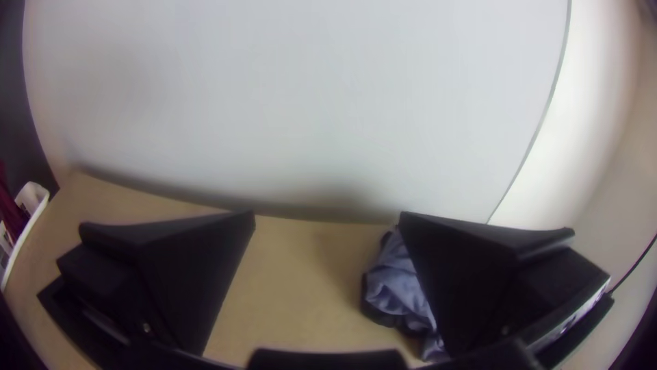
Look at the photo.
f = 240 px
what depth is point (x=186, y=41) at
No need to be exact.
about 0.39 meters

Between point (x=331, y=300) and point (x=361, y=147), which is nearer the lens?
point (x=331, y=300)

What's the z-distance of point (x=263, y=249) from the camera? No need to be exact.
about 0.43 meters

